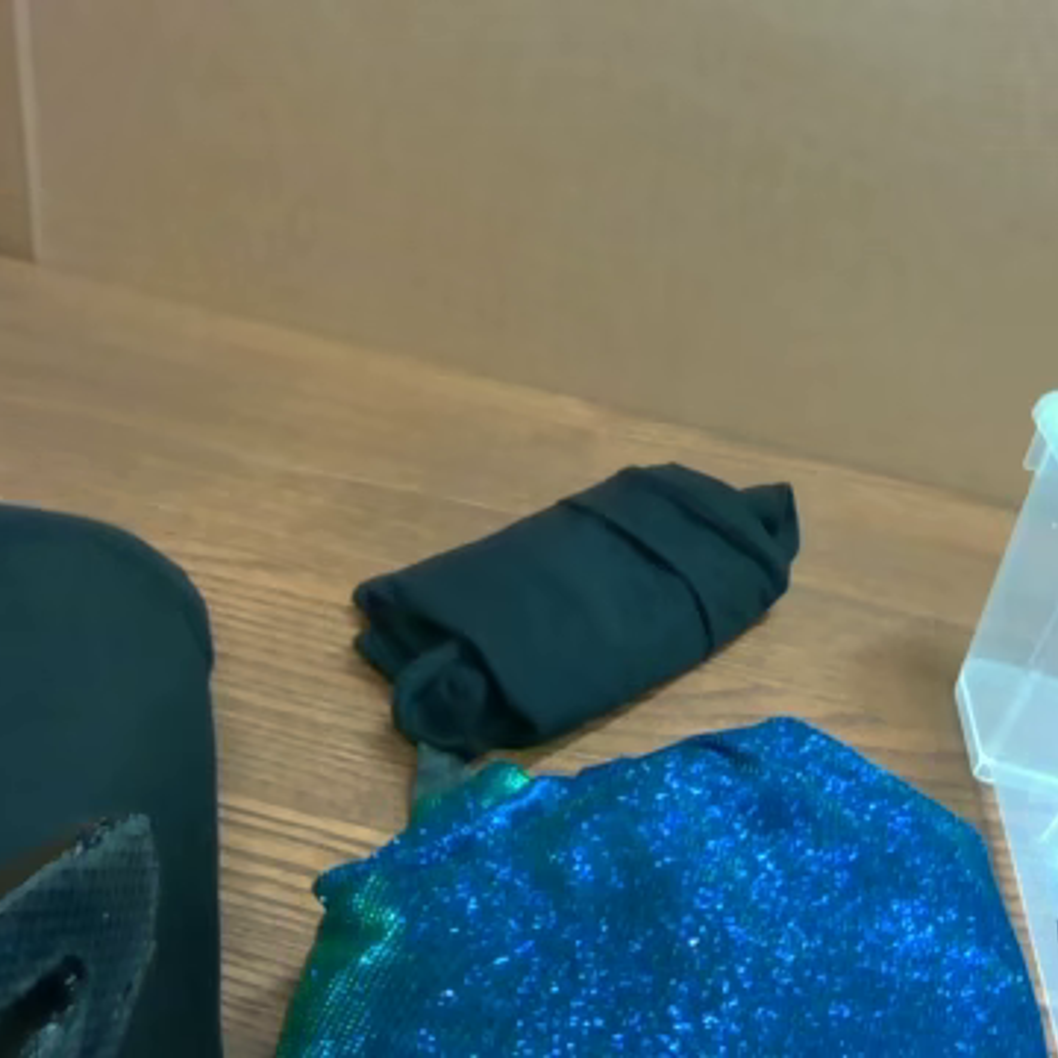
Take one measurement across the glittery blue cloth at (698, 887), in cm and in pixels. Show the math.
Physical span ≈ 17.8 cm
Edge pixels: (315, 889), (994, 887)
Apparent span = √((994 - 315)² + (889 - 887)²) = 679 px
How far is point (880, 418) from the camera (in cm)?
61.4
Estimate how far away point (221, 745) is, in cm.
31.2
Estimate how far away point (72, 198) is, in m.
0.600
